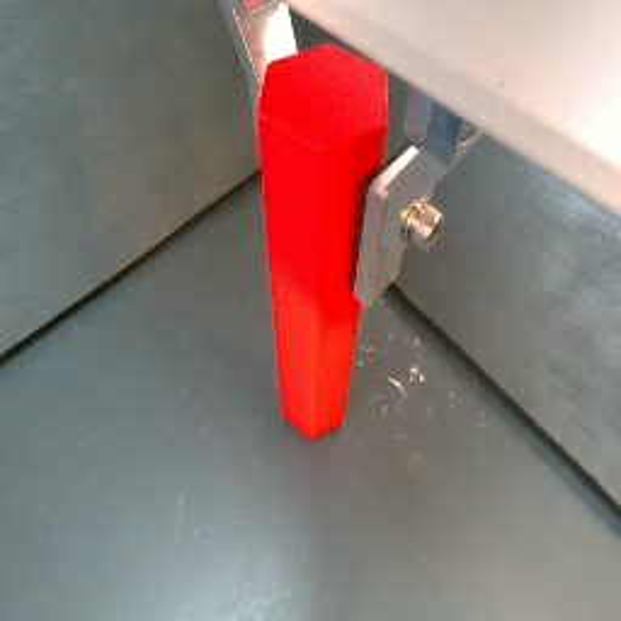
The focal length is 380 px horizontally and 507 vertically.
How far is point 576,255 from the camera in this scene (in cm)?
21.1

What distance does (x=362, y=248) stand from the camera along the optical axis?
0.444 feet

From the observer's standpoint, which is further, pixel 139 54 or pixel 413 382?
pixel 139 54

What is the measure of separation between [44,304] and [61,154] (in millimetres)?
75

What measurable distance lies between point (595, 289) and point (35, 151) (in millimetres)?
338

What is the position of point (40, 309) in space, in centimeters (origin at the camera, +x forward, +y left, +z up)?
(24.5, 17.2, 0.2)

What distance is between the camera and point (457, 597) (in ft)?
0.62

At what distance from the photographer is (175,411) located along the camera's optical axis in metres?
0.23

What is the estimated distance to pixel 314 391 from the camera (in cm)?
18.3

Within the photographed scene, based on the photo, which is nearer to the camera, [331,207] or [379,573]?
[331,207]

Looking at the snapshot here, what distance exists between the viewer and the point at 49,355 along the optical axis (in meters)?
0.25

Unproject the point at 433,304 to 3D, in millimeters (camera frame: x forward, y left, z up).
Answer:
(250, -85, 4)

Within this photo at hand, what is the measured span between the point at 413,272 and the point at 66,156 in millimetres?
237

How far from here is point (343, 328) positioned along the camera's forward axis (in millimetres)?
166

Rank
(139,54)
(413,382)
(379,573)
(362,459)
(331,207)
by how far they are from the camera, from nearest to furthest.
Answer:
(331,207)
(379,573)
(362,459)
(413,382)
(139,54)

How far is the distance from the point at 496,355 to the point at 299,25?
0.24 m

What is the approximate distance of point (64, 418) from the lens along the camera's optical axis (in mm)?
227

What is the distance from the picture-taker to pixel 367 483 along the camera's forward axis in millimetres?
213

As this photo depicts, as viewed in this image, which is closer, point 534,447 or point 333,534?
point 333,534

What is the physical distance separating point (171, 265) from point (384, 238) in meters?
0.20

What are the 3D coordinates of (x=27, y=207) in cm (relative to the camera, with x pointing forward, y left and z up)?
(23.8, 17.4, 5.0)

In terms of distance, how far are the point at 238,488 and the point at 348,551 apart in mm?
64

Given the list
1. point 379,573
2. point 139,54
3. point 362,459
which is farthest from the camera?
point 139,54
